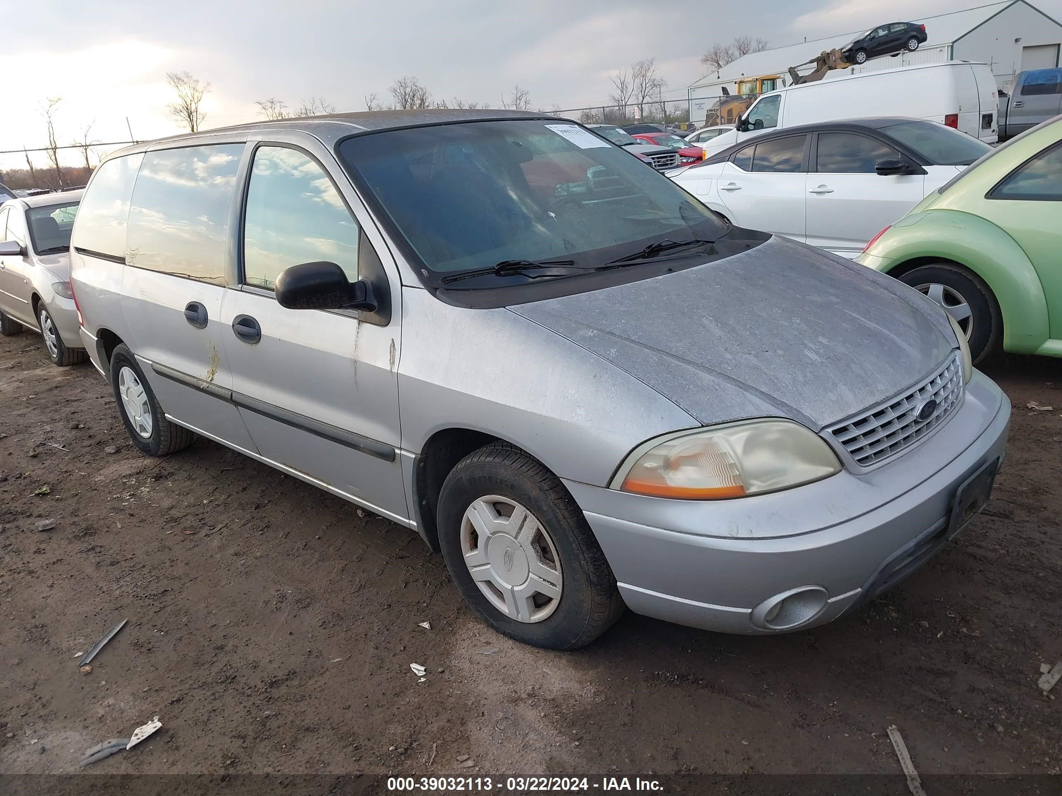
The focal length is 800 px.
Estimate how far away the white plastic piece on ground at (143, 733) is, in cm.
259.8
